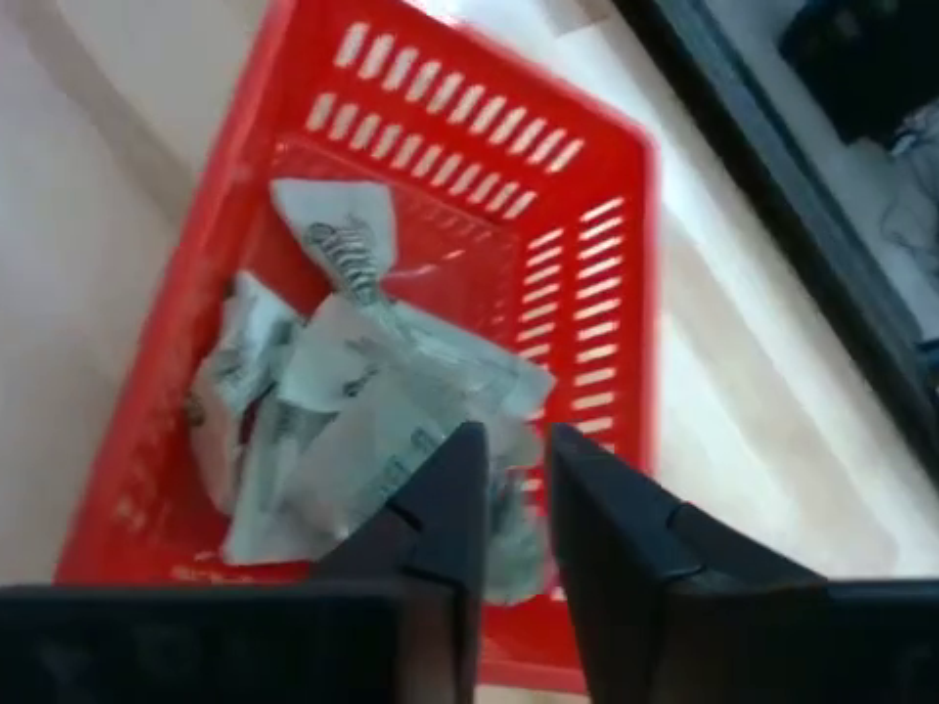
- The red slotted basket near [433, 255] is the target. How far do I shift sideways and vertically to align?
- left by 2.2 centimetres and up by 1.1 centimetres
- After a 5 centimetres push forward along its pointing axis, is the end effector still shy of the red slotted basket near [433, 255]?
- yep
